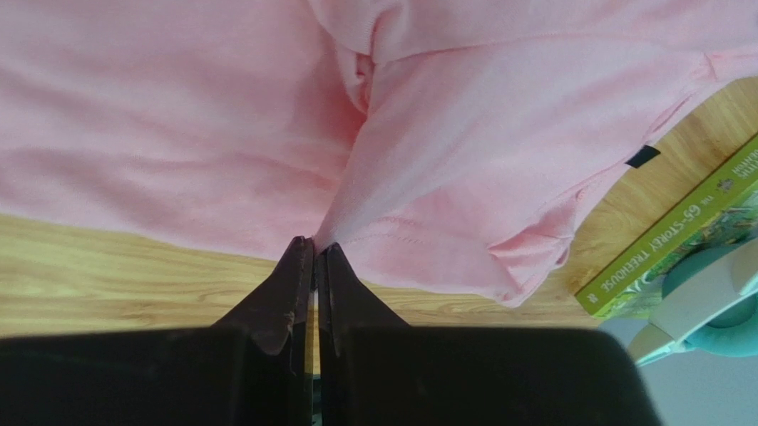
If a grasp were aimed at the exact centre of this view, on which side of the gripper would the pink cloth @ (227, 96) be, left or right? Return JSON.

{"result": "left"}

A hand reaching in from which edge of the photo is less likely to knock the pink cloth @ (227, 96), right or left? Return JSON.

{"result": "right"}

